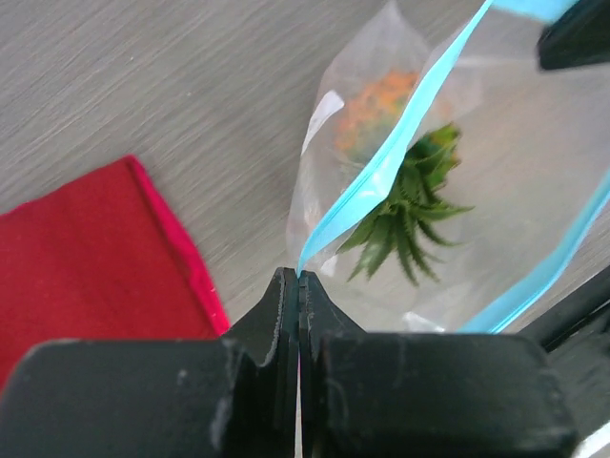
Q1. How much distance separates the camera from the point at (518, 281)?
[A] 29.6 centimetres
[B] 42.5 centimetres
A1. [B] 42.5 centimetres

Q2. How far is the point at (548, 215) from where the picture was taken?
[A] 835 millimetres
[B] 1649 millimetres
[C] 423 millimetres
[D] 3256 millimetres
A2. [C] 423 millimetres

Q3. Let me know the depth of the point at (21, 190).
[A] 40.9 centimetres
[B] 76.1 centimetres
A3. [A] 40.9 centimetres

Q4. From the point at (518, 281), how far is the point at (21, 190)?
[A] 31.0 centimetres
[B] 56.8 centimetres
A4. [B] 56.8 centimetres

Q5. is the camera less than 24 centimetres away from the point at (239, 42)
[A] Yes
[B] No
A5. [B] No

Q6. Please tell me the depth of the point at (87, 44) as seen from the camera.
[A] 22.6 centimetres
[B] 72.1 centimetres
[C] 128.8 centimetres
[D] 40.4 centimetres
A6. [D] 40.4 centimetres

